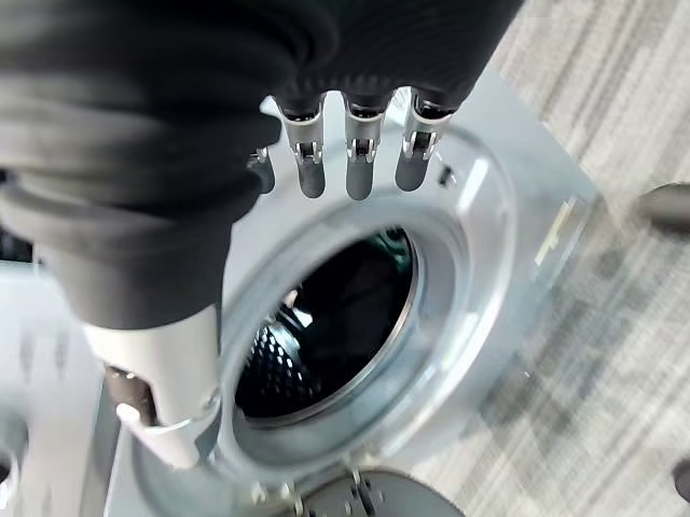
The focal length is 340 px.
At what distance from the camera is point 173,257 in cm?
6.1

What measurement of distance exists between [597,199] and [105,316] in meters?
0.698

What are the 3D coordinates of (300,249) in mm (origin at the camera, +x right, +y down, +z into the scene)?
(-25, -23, 305)

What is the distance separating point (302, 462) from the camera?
1.475 ft

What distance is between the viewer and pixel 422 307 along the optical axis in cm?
48.1

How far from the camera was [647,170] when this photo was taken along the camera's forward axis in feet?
1.686

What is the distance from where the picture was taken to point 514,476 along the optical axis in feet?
2.066

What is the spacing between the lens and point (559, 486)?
1.896 feet

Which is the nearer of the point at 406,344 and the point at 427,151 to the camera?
the point at 427,151

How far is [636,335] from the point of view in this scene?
1.689 ft

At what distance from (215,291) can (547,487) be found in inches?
29.50

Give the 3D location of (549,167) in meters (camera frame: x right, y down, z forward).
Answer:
(0.300, -0.146, 0.466)

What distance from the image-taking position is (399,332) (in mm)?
503

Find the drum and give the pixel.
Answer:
(325, 329)

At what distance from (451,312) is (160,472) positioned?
0.395 metres

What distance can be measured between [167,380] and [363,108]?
0.109 m

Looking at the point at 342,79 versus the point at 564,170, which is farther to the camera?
the point at 564,170
